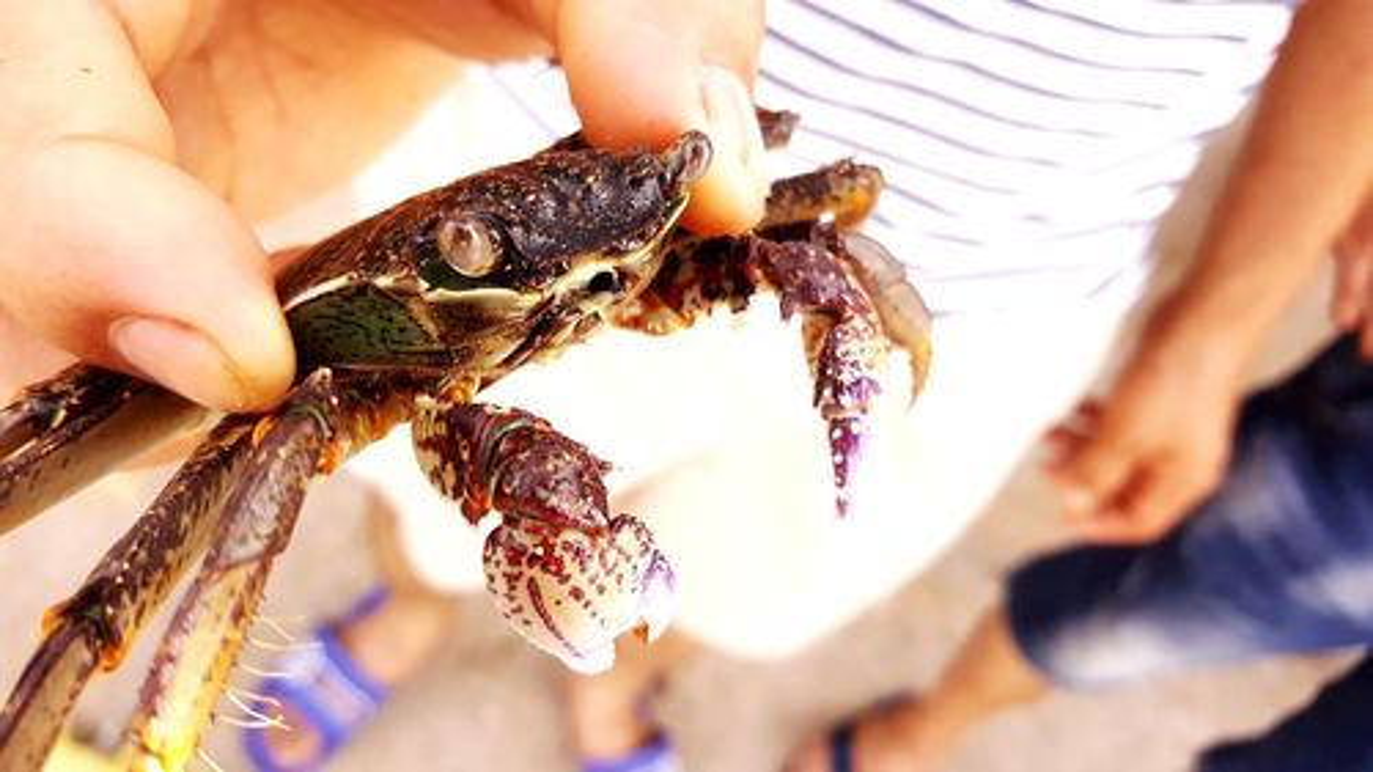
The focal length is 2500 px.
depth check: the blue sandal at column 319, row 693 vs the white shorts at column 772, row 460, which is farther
The blue sandal
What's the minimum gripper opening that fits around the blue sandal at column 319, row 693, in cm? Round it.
8 centimetres
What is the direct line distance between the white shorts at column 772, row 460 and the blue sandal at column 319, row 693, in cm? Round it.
48 centimetres
